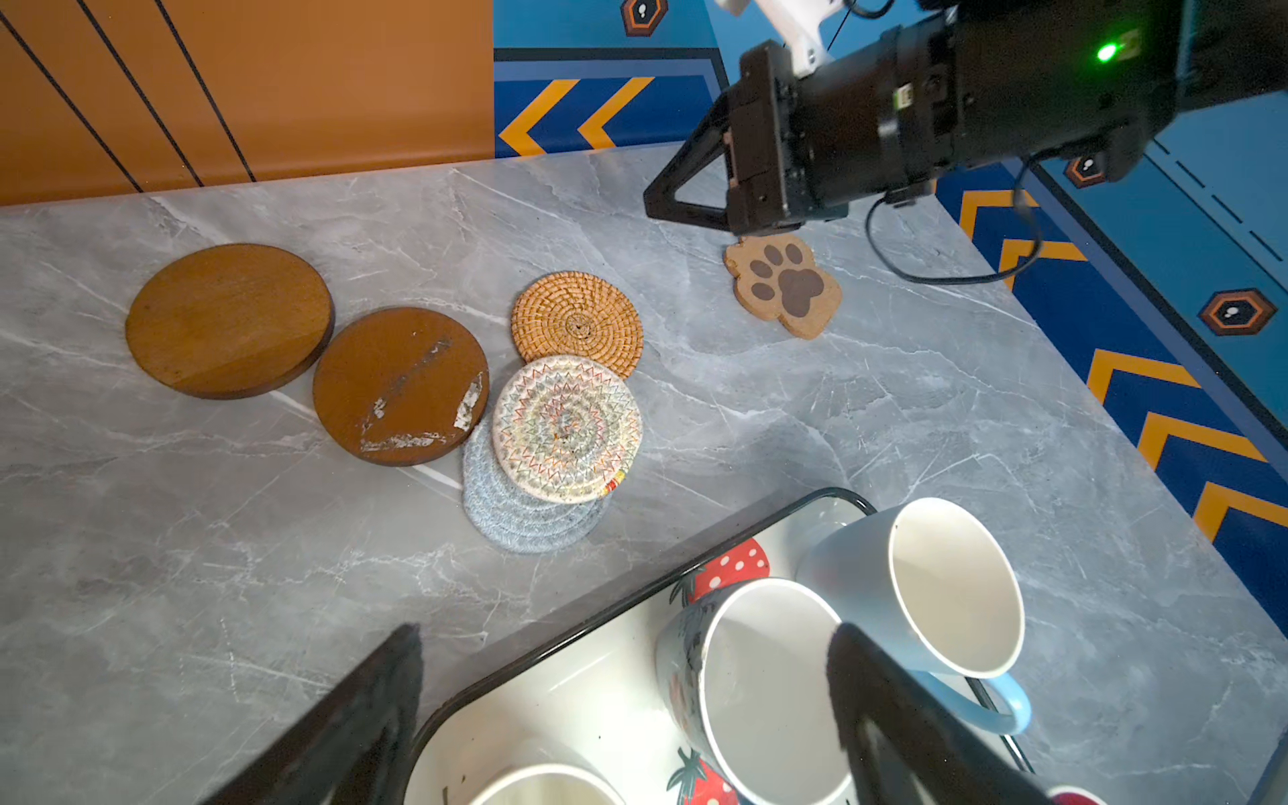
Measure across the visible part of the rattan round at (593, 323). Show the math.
Actual size ≈ 10.7 cm
Opposite edges: (512, 309), (643, 332)
Size in the image = √((643 − 512)² + (332 − 309)²) = 133 px
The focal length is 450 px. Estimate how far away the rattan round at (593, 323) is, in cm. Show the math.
Distance = focal length × actual size / size in the image = 450 × 10.7 / 133 = 36.2 cm
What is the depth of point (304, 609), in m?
0.252
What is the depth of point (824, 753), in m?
0.201
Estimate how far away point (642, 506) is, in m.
0.326
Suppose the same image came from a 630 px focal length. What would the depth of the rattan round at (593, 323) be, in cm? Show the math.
Distance = focal length × actual size / size in the image = 630 × 10.7 / 133 = 50.7 cm
